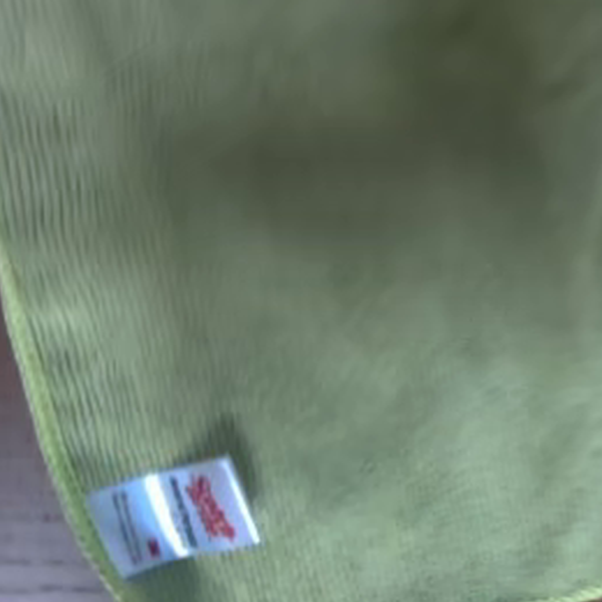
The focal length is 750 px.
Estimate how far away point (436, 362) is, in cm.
18.8
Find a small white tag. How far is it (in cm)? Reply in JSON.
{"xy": [172, 515], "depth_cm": 17.6}
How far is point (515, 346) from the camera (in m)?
0.190
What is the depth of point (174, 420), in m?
0.175
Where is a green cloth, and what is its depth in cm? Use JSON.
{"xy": [547, 248], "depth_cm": 19.0}
